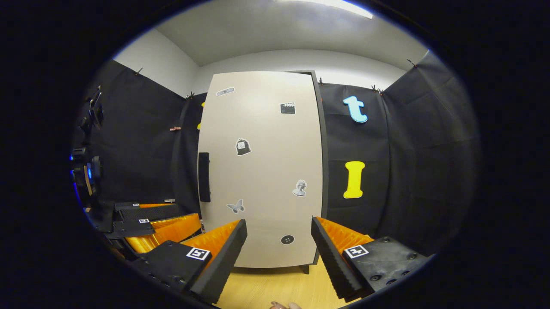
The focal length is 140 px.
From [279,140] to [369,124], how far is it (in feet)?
2.891

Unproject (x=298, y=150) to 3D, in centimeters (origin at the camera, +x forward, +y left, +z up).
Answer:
(37.6, -6.4, 2.2)

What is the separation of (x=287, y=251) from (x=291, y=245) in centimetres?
3.3

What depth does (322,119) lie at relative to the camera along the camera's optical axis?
36.8 centimetres

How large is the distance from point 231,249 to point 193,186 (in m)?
1.086

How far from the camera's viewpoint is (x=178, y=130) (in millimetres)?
984

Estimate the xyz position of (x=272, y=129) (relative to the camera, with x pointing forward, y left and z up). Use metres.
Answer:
(0.388, 0.010, 0.091)

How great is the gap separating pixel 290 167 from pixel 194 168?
2.936ft

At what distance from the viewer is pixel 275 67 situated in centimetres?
116.5

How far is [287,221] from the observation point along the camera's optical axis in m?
0.360

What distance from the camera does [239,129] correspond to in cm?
39.1

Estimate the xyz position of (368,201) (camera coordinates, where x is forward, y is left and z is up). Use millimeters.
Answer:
(804, -685, -371)

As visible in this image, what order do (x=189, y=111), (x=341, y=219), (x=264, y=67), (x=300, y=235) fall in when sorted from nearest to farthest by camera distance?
(x=300, y=235)
(x=341, y=219)
(x=189, y=111)
(x=264, y=67)

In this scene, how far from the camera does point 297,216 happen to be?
1.178 ft

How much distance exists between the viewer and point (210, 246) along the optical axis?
79 millimetres

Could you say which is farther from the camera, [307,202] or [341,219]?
[341,219]

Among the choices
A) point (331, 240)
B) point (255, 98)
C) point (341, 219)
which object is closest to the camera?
point (331, 240)

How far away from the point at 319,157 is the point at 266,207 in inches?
8.59

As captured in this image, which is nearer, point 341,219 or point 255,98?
point 255,98

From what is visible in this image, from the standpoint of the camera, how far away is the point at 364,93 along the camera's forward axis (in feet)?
2.912

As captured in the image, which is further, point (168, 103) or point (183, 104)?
point (183, 104)

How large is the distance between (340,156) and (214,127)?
817 millimetres

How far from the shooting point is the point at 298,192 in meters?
0.365
